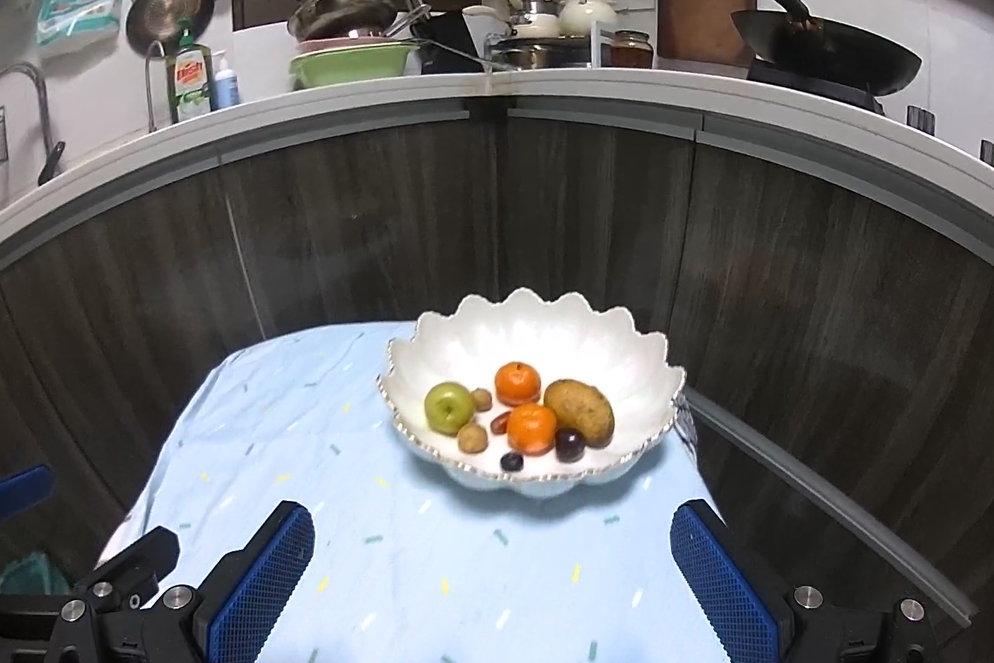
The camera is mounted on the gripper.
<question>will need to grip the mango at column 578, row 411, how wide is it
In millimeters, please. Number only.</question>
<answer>47</answer>
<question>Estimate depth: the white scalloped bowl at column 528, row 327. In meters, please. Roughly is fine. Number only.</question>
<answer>0.51</answer>
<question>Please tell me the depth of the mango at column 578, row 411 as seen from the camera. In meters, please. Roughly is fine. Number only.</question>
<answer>0.39</answer>
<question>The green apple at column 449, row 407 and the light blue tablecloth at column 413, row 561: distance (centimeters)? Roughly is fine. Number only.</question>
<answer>14</answer>
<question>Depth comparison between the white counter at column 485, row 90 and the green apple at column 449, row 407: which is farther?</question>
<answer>white counter</answer>
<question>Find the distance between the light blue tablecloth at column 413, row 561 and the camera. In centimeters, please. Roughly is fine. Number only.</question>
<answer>31</answer>
